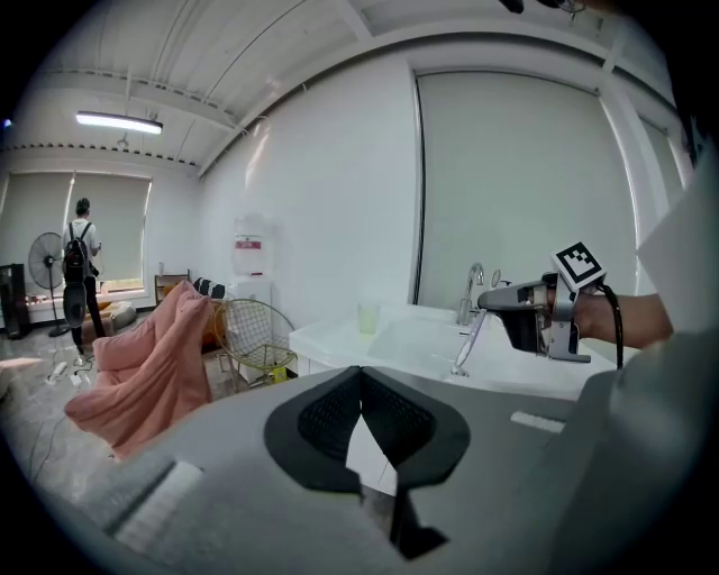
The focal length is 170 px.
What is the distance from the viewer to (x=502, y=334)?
535 millimetres

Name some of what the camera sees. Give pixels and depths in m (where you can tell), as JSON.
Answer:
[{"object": "cup", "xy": [367, 318], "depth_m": 0.553}, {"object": "toothbrush", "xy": [469, 340]}]

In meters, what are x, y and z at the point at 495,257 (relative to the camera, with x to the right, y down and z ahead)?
(0.686, -0.144, 0.717)

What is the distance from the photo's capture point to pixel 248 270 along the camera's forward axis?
1.155 metres

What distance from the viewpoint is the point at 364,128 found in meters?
0.834

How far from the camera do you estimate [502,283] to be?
578 millimetres

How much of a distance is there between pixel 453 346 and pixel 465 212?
0.678 metres

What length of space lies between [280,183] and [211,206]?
2007 mm

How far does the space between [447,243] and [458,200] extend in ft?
0.808

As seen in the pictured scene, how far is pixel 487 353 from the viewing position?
0.464 meters

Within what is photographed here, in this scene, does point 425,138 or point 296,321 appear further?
point 296,321

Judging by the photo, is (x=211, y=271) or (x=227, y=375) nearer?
(x=227, y=375)

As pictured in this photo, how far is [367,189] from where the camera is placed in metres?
0.860

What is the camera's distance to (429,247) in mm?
873

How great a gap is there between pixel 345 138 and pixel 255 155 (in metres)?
1.257

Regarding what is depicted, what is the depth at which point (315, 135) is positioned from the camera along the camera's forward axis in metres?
1.015

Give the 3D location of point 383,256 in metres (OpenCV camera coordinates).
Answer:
(0.120, -0.151, 0.847)

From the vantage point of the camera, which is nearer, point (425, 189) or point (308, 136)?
point (425, 189)
